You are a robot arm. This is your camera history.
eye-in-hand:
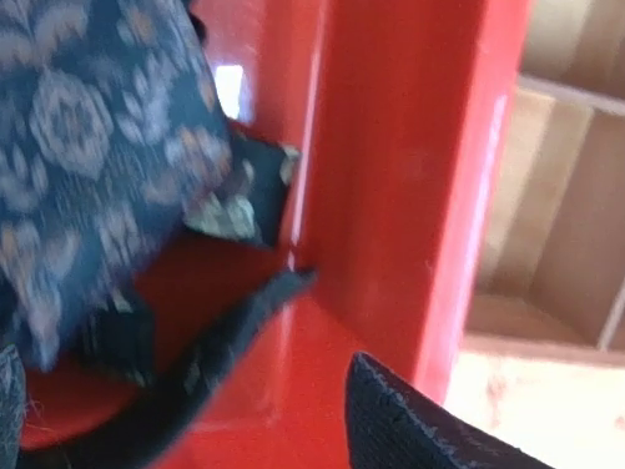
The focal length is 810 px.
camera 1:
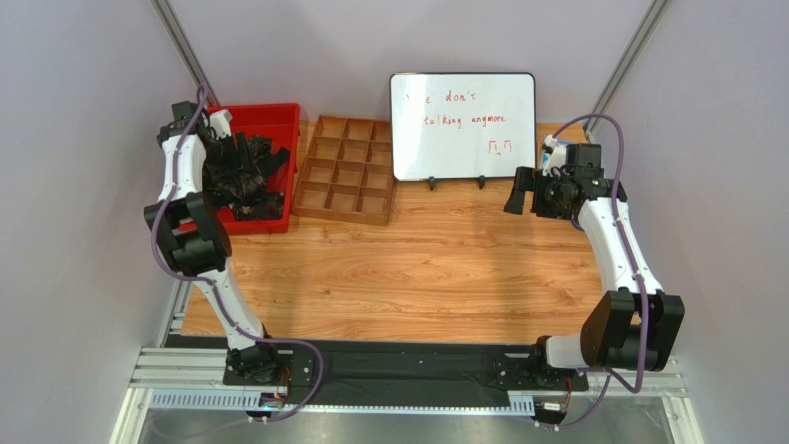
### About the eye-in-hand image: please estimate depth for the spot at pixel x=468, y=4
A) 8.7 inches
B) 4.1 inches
A

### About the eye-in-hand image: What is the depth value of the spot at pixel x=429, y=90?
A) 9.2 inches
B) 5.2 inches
A

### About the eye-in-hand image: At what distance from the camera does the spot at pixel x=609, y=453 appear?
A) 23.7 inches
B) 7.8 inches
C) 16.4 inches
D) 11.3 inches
C

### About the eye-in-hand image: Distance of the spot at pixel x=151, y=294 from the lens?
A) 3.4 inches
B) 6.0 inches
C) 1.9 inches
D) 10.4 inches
D

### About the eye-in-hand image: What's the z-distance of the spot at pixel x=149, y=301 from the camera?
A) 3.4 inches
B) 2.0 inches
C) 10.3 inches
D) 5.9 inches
C

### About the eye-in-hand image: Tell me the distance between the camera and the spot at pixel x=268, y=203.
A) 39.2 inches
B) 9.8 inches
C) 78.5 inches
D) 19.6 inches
B

